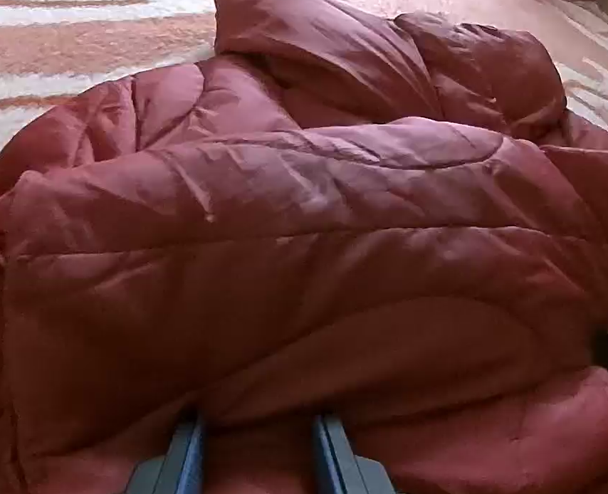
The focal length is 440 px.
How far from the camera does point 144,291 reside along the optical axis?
0.099 m

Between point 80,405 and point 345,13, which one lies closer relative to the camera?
point 80,405

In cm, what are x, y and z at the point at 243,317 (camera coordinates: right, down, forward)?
(-1.5, 1.8, 10.8)

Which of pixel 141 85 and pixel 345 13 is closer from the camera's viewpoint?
pixel 141 85

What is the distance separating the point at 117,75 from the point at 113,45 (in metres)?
0.046

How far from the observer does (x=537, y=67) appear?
0.265 m

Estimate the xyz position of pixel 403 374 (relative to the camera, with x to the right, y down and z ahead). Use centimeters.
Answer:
(2.8, 3.5, 11.7)

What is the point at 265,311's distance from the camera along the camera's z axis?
109mm

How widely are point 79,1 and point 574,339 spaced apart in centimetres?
44.2

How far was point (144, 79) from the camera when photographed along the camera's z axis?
203 mm

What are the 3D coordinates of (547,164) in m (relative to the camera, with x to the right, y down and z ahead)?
(0.105, -0.039, 0.168)

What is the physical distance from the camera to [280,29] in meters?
0.224

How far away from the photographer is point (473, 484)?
104 mm

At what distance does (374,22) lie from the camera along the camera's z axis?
0.833ft

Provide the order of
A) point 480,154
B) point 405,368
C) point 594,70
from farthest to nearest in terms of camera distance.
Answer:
point 594,70, point 480,154, point 405,368

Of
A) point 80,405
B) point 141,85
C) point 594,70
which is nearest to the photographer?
point 80,405

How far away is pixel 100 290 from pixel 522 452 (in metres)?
0.128

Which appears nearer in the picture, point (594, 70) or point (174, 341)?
point (174, 341)

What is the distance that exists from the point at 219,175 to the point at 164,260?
2.7cm

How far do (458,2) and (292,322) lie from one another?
20.67 inches

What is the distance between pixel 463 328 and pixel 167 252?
86mm

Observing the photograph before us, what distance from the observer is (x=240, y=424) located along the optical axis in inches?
4.29

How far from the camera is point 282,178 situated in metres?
0.119
